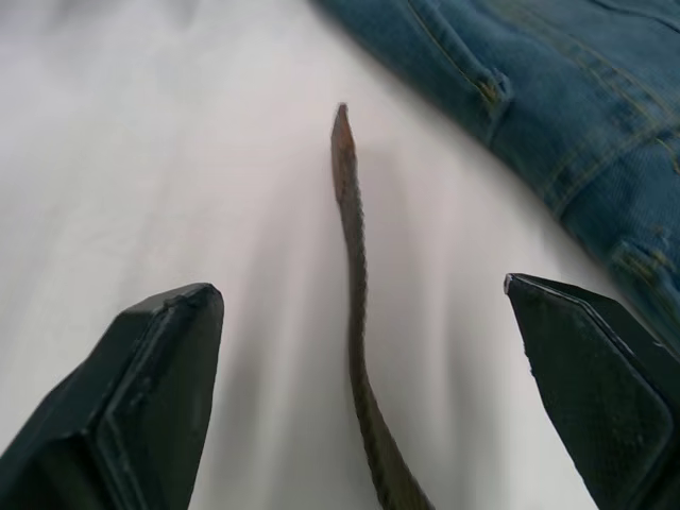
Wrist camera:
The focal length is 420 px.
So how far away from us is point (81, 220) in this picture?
6.6 inches
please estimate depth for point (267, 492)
4.8 inches
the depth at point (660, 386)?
2.2 inches
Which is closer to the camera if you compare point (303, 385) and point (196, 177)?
Point (303, 385)
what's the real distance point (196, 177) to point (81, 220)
1.9 inches
